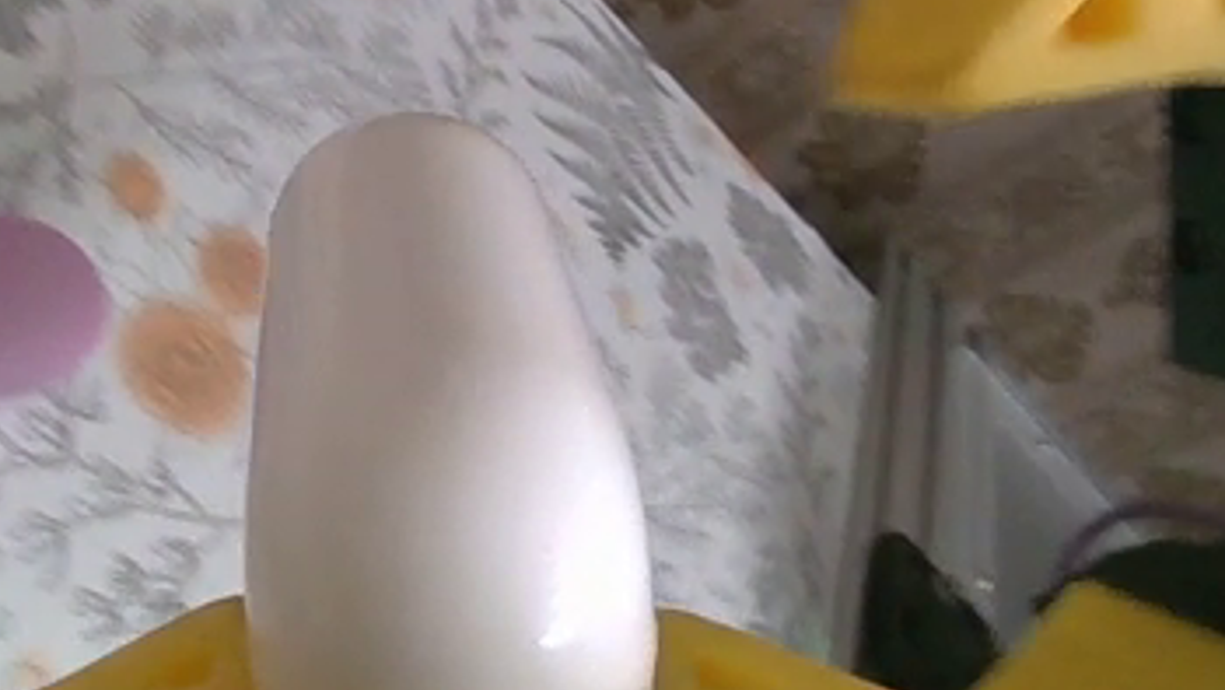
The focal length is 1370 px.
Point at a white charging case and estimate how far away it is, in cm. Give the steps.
Pixel: (439, 460)
Edge pixels: (246, 567), (649, 567)
Size in the image = 649 - 246 = 403 px
Real size ≈ 2.0 cm
Distance = focal length · real size / size in the image = 1370 · 2.0 / 403 = 6.8 cm
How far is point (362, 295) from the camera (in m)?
0.08
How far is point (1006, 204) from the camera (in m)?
0.70
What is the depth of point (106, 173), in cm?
38.2
